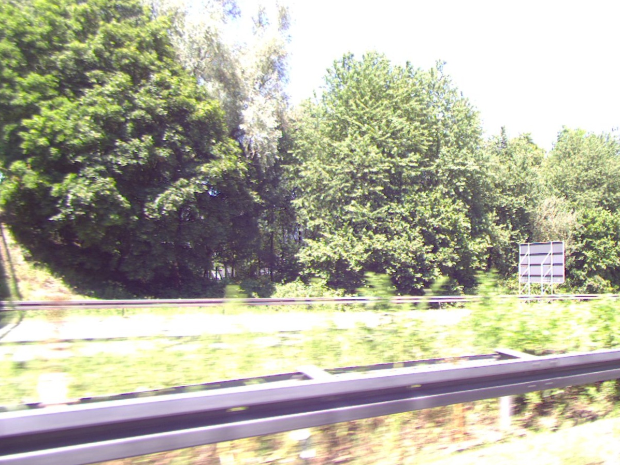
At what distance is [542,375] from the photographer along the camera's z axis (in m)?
4.23

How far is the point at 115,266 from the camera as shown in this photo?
3054 centimetres

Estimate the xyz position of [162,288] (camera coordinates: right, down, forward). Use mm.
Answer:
(-8177, 3056, 29393)

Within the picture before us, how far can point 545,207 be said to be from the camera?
1668 inches

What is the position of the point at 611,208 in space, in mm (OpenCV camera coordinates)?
(25778, -1967, 41460)

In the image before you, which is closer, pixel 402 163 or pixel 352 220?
pixel 352 220

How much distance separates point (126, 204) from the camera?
25.8m

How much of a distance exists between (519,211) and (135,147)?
30194 millimetres

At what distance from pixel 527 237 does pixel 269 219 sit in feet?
74.6

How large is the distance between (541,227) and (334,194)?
61.4 ft

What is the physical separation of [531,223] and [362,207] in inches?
854

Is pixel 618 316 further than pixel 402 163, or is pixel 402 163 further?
pixel 402 163

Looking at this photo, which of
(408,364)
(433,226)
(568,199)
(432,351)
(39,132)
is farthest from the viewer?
(568,199)

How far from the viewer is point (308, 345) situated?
14.8 feet

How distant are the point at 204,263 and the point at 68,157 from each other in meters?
8.74

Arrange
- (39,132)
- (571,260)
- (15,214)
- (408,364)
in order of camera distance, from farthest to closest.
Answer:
(571,260) → (15,214) → (39,132) → (408,364)

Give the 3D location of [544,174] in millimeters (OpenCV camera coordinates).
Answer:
(21178, -5052, 44650)

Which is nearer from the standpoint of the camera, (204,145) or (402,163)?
(204,145)

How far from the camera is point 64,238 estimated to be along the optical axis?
30.2m

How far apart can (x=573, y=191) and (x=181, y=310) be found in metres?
37.0

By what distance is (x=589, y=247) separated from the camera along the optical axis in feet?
130

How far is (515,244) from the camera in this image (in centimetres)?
4062

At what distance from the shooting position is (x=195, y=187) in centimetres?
2725
